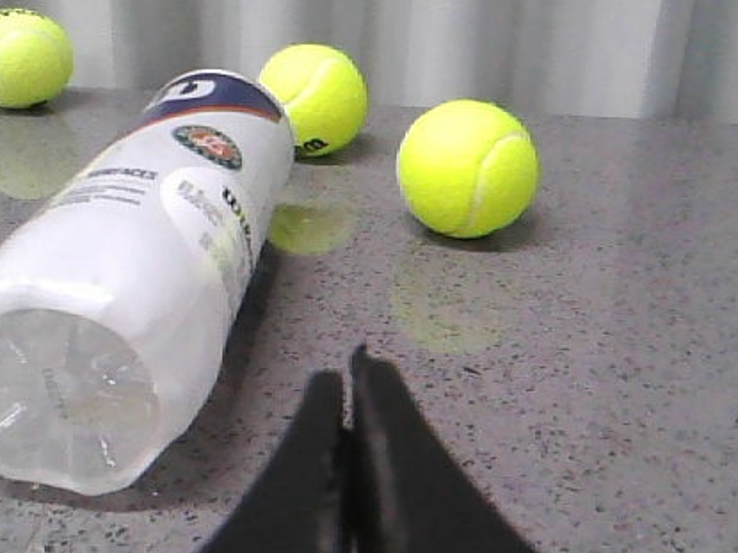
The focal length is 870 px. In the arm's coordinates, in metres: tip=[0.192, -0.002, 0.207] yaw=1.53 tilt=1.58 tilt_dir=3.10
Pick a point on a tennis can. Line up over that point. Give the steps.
Tennis can: pixel (121, 301)
Going straight down, the gripper lands: below the image
Gap right in the image ~ -0.059 m
Gap up in the image ~ 0.103 m
Image right, in the arm's axes = (cos(yaw), sin(yaw)) = (cos(1.53), sin(1.53)) = (0.041, 0.999)
Image up, in the arm's axes = (-sin(yaw), cos(yaw)) = (-0.999, 0.041)
Move = gap right * image right + gap up * image up = -0.059 * (0.041, 0.999) + 0.103 * (-0.999, 0.041) = (-0.105, -0.055) m
New position = tip + move = (0.192, -0.002) + (-0.105, -0.055) = (0.087, -0.057) m
Distance to move = sqrt((-0.105)**2 + (-0.055)**2) = 0.119 m
Lined up to begin with (within 0.02 m)? 0.119 >= 0.02, so no
